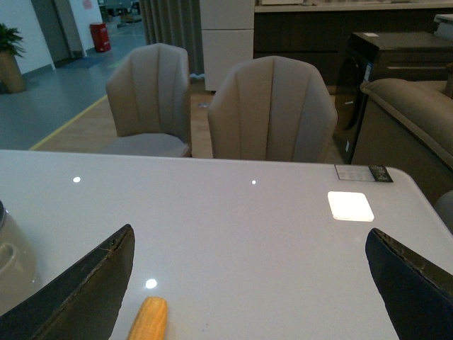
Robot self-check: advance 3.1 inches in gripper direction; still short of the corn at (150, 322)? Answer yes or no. yes
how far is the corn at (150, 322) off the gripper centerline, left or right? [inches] 4.3 inches left
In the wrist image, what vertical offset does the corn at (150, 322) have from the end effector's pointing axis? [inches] 11.4 inches down
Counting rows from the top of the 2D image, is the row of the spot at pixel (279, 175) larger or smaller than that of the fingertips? smaller
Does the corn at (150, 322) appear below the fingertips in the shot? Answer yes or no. yes
